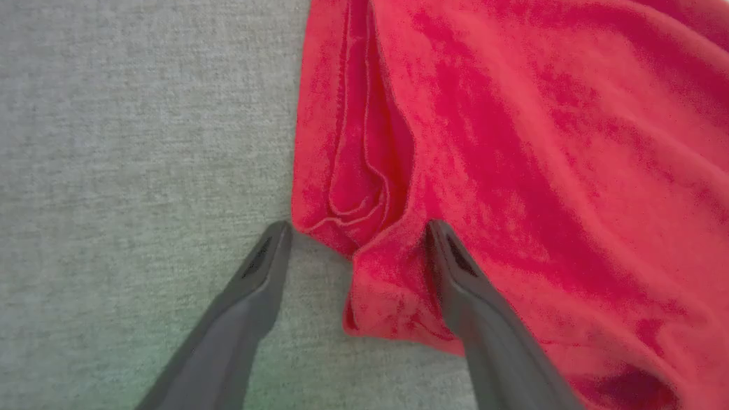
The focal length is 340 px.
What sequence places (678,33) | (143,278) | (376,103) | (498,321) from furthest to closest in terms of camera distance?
(678,33), (376,103), (143,278), (498,321)

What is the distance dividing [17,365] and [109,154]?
65 mm

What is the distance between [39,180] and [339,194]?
91mm

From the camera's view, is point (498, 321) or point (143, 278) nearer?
point (498, 321)

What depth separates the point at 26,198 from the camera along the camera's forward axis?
3.71 inches

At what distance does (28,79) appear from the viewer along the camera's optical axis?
0.330 feet

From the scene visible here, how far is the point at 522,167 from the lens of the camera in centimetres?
11.9

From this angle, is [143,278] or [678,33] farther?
[678,33]

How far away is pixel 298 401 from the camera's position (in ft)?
0.331

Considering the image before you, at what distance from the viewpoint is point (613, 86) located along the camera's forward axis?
147 mm

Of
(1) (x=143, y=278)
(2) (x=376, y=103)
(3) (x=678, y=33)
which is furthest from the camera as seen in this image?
(3) (x=678, y=33)

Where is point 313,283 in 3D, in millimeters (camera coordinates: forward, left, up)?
(109, 16, -25)

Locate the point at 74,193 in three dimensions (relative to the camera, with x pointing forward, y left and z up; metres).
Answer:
(0.097, 0.087, 0.004)

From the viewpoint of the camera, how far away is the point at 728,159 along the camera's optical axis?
151mm

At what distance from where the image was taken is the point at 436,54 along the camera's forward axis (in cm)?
12.8

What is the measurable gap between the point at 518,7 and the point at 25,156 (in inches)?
7.30

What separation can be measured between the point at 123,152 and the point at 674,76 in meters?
0.220

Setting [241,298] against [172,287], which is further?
[172,287]

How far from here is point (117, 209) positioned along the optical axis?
0.099m

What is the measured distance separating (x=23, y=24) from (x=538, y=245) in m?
0.184

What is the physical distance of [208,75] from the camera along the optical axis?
11.3 centimetres

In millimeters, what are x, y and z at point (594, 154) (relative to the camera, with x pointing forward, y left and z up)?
(134, -87, 19)

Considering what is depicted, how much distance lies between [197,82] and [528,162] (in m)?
0.114
